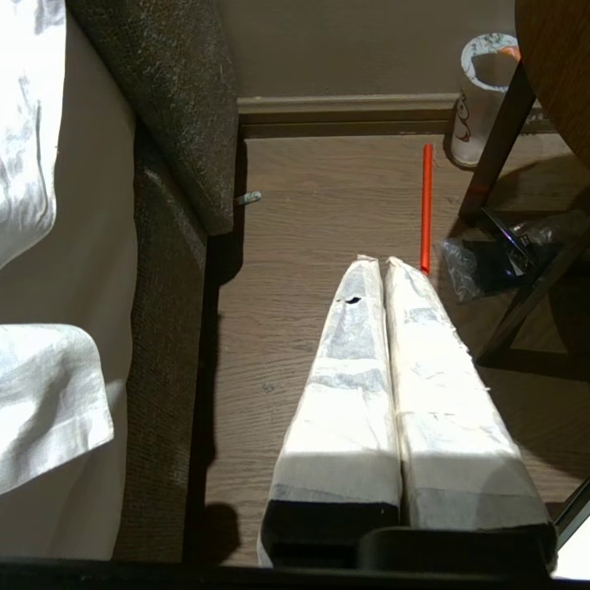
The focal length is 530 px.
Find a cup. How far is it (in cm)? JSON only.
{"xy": [485, 90], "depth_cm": 67.8}
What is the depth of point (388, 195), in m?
0.836
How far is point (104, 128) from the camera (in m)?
0.439
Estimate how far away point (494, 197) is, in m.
0.836
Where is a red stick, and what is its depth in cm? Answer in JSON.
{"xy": [427, 204], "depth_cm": 82.6}
